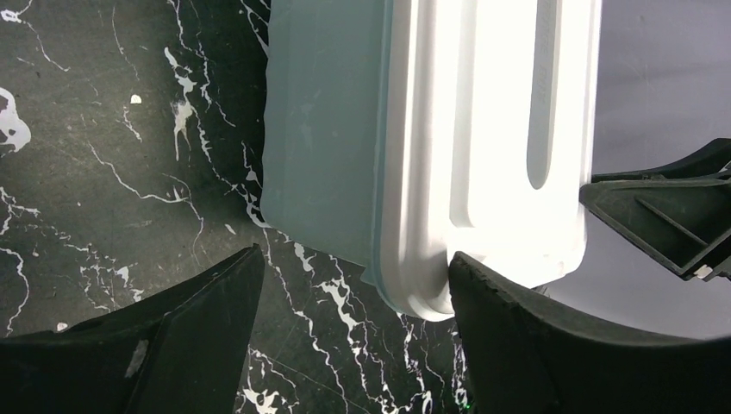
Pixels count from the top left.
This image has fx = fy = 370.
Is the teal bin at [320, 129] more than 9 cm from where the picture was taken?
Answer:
Yes.
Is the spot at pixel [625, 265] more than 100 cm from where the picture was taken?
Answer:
No.
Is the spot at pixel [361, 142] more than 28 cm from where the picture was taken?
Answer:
No.
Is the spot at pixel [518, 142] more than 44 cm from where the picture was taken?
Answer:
No.
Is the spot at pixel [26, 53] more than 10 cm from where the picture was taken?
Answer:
Yes.
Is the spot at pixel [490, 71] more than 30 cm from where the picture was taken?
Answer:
No.
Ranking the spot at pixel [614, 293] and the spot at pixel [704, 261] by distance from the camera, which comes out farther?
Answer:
The spot at pixel [614, 293].
